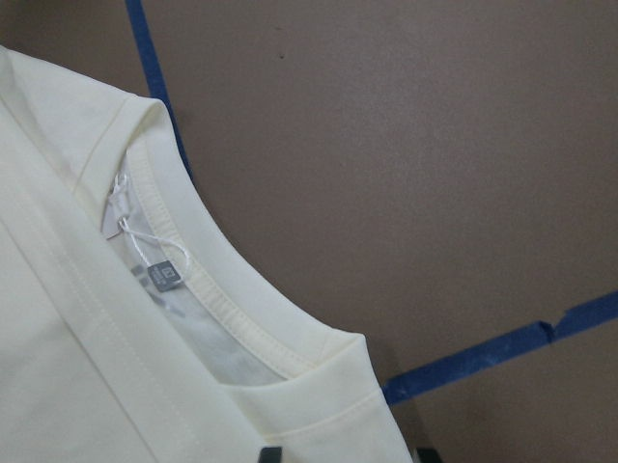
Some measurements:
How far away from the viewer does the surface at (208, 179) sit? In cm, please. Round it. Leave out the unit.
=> 24
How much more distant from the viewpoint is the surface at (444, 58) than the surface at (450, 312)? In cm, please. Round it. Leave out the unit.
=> 5
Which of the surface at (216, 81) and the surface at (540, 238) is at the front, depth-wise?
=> surface at (540, 238)
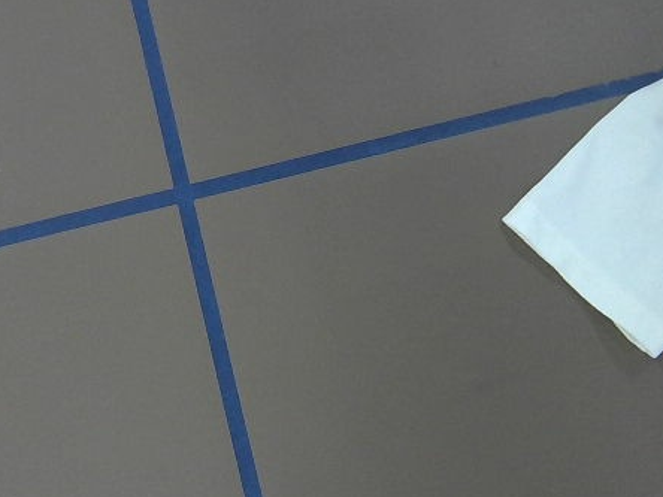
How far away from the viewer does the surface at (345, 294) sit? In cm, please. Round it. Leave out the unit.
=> 42
